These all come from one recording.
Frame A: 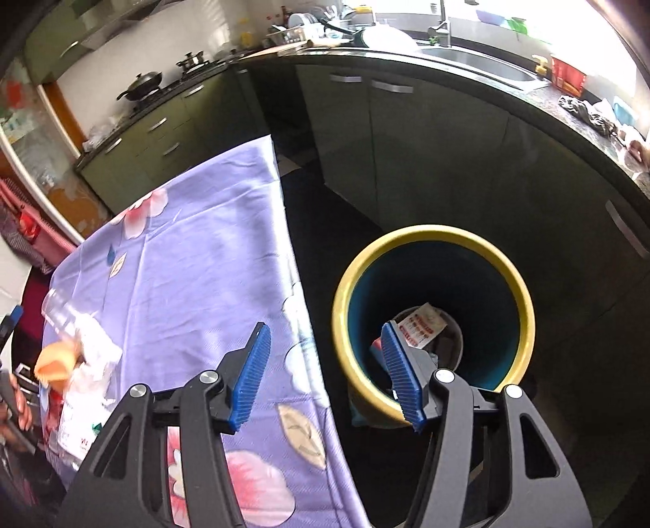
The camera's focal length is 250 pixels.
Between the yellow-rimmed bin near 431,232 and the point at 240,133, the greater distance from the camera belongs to the point at 240,133.
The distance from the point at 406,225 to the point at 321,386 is 784mm.
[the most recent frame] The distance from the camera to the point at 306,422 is 161mm.
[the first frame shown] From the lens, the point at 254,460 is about 150mm away.
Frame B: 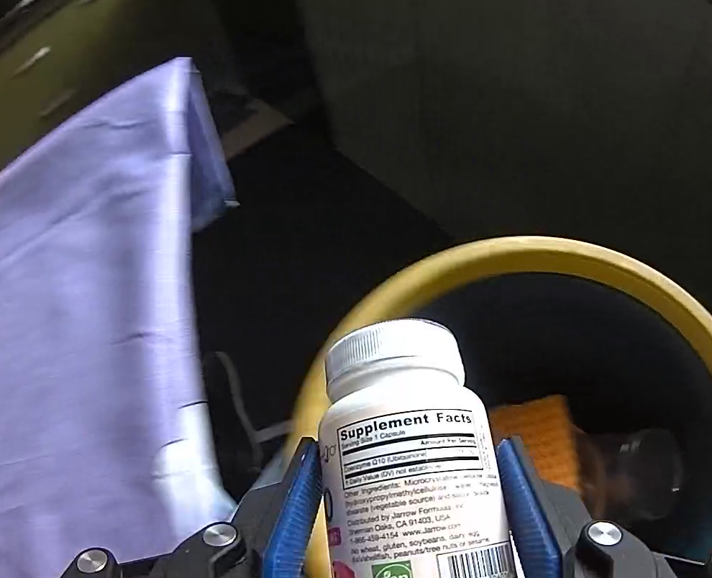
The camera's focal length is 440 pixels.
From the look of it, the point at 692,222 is 385mm from the camera.
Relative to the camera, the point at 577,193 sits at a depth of 540mm.
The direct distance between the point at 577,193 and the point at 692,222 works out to 179mm.
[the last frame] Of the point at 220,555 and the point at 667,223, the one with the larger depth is the point at 667,223.
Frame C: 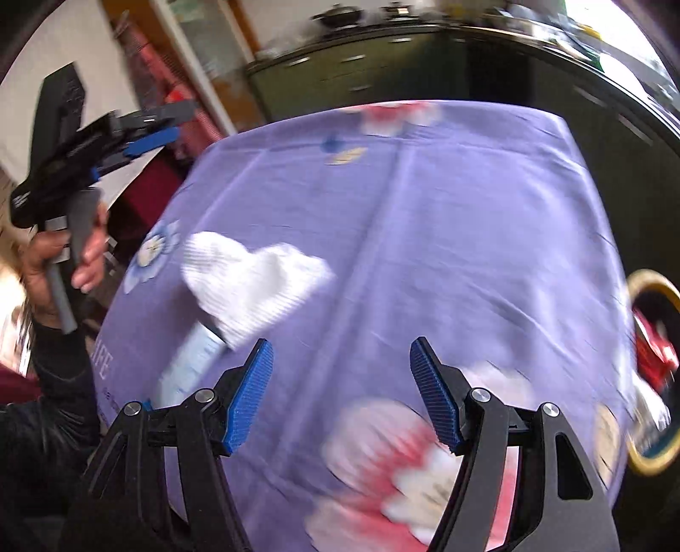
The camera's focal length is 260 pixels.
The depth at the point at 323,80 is 1295mm.
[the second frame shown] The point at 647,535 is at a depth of 184mm.
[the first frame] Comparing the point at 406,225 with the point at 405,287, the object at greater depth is the point at 406,225.
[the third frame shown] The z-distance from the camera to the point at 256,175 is 327mm.
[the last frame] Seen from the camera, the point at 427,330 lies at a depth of 152mm.
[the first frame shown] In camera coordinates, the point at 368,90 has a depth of 558mm.
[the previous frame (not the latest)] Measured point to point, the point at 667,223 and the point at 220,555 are 541mm apart.
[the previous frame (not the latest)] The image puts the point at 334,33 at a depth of 799mm.
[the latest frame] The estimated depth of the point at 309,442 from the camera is 134mm.
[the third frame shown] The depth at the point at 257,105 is 1372mm.
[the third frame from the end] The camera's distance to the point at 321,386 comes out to 175mm.
